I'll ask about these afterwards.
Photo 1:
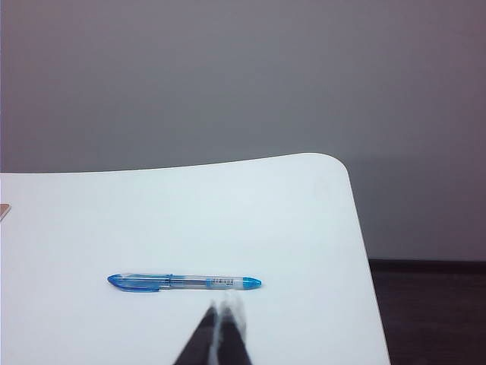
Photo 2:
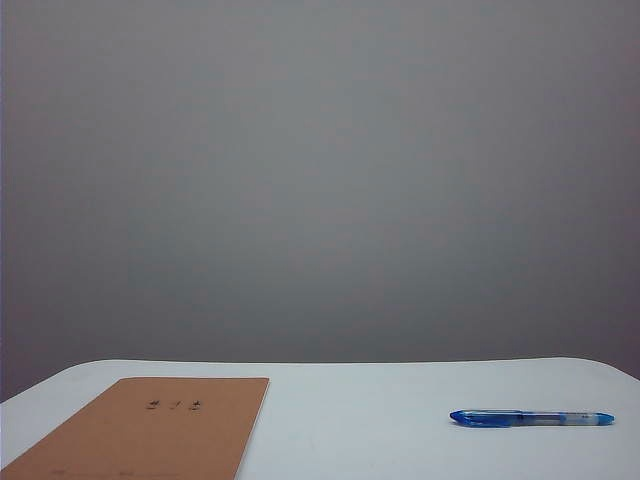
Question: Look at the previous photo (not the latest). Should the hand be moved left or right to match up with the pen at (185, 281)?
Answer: Left

